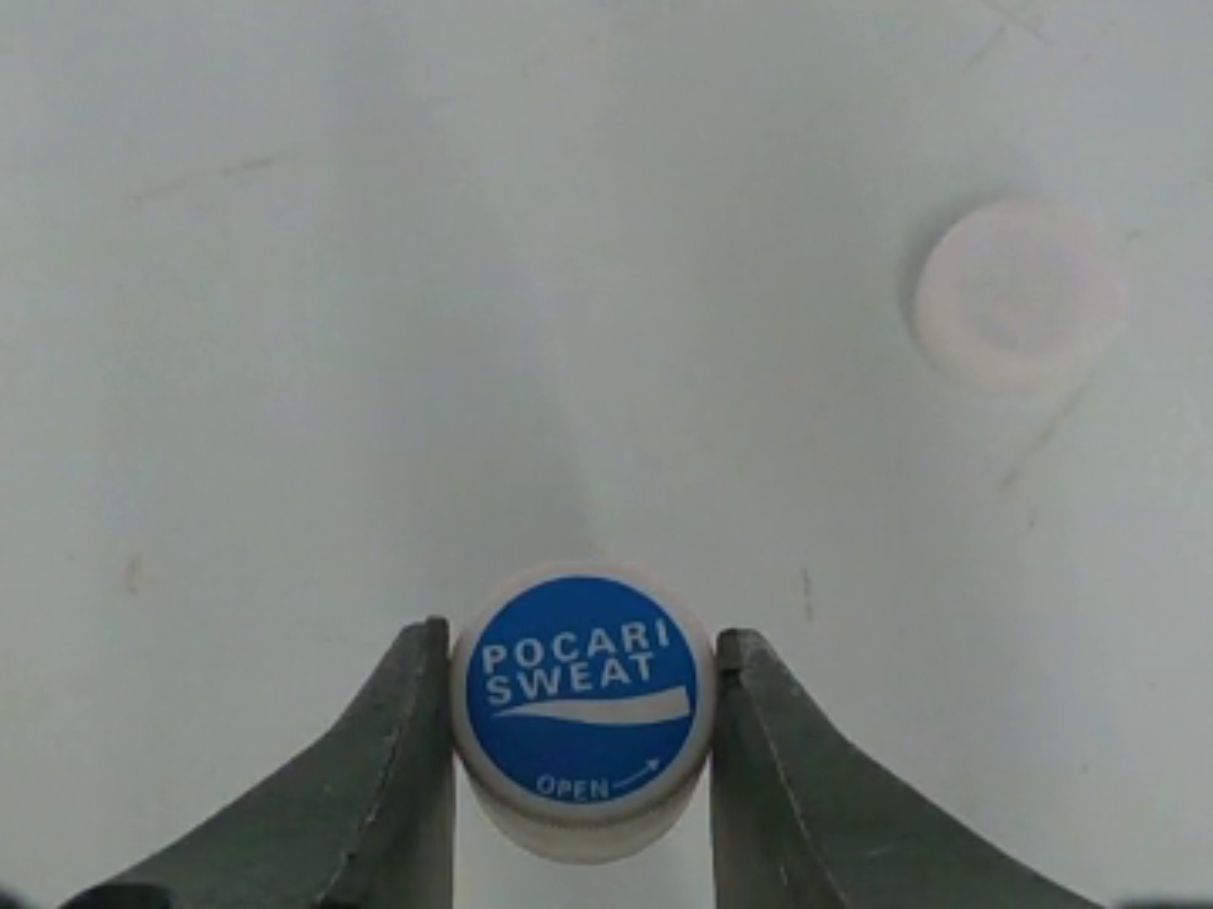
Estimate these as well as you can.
Query: Could you tell me the width of the white cap @ (1018, 305)? Reply in plain English.
Result: To fit around the white cap @ (1018, 305), the fingers should spread 3.5 cm.
